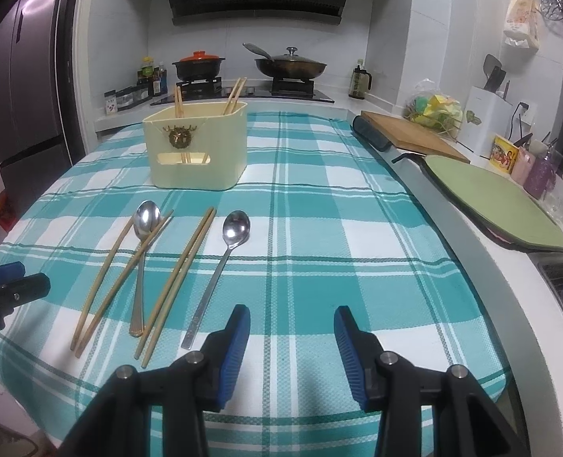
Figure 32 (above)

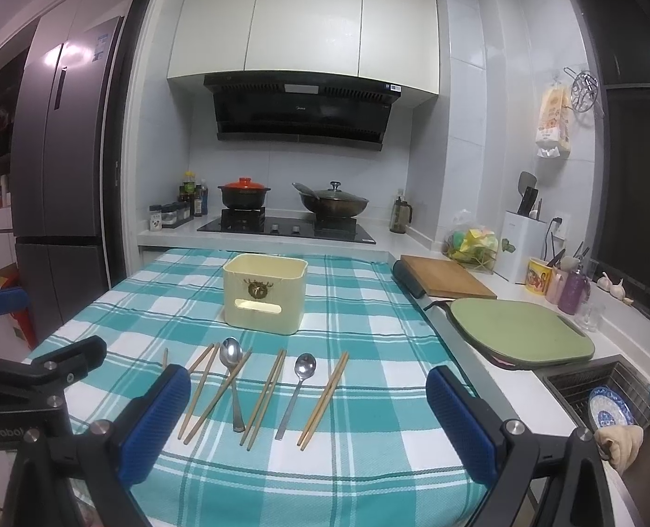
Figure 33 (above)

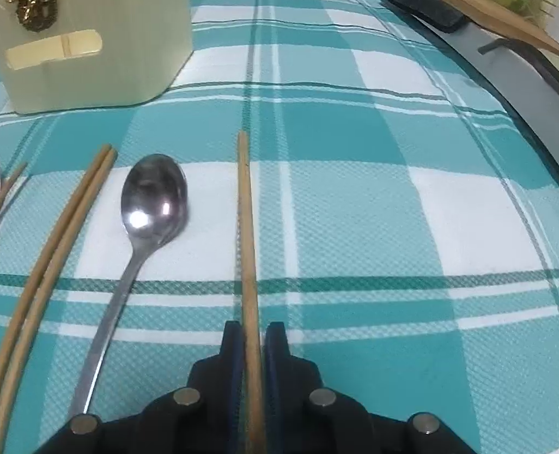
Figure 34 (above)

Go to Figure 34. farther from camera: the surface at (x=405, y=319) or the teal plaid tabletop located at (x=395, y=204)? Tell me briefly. The teal plaid tabletop located at (x=395, y=204), I'd say.
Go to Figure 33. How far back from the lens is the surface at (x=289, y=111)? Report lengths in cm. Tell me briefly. That's 125.0 cm.
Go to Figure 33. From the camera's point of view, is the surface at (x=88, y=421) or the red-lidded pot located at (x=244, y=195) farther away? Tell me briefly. That's the red-lidded pot located at (x=244, y=195).
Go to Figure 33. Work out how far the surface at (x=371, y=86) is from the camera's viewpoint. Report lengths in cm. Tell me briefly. 105.7 cm from the camera.
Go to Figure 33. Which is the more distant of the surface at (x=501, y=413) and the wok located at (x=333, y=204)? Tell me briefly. Probably the wok located at (x=333, y=204).
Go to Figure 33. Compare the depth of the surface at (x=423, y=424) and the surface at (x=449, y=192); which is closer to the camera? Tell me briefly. The surface at (x=423, y=424) is in front.
